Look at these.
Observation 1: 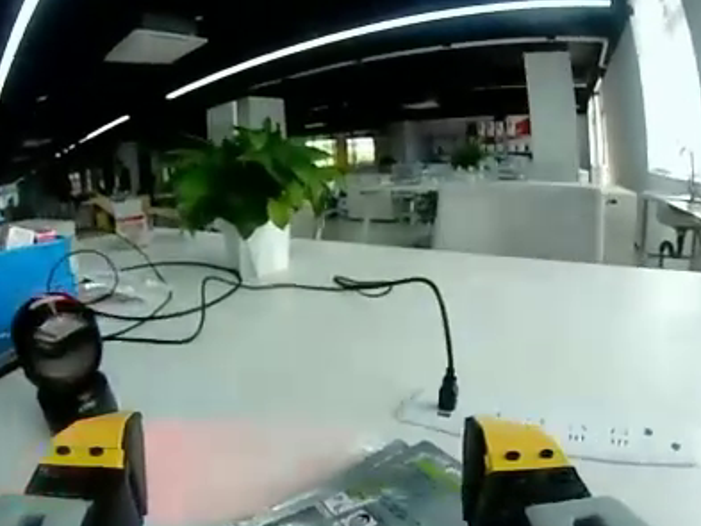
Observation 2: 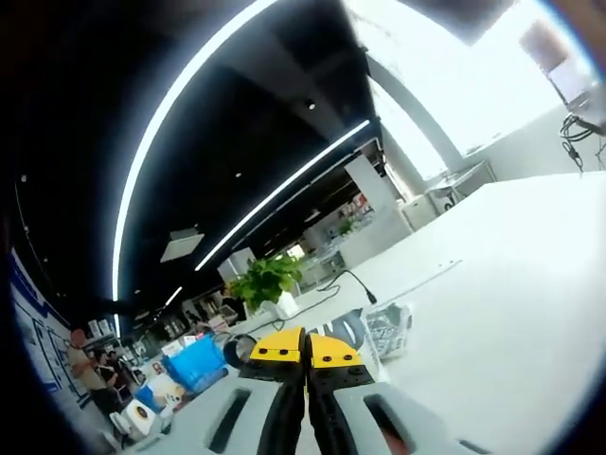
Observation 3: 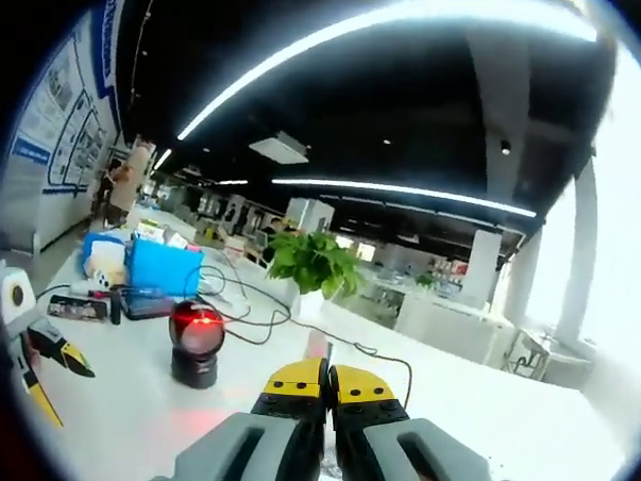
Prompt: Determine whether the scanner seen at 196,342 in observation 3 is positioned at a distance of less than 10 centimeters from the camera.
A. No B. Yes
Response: A. No

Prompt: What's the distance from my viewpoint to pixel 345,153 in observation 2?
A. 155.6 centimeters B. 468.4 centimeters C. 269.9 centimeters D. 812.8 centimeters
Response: B. 468.4 centimeters

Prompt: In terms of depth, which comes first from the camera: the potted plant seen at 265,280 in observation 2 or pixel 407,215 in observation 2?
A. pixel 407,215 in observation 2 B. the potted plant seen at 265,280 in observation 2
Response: B. the potted plant seen at 265,280 in observation 2

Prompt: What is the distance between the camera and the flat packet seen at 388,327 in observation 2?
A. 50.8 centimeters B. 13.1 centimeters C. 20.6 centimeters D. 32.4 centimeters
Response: D. 32.4 centimeters

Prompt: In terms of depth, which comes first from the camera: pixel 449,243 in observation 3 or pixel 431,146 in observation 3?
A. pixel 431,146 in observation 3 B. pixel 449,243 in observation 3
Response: A. pixel 431,146 in observation 3

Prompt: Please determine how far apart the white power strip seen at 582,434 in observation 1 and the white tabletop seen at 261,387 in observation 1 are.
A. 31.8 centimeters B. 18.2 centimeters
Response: A. 31.8 centimeters

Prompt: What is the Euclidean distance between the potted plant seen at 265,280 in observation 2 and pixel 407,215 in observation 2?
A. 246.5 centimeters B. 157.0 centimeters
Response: A. 246.5 centimeters

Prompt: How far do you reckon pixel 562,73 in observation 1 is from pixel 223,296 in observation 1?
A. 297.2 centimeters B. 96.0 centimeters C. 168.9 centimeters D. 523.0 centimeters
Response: D. 523.0 centimeters

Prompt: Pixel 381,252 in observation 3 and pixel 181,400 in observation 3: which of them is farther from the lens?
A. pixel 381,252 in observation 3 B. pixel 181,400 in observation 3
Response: A. pixel 381,252 in observation 3

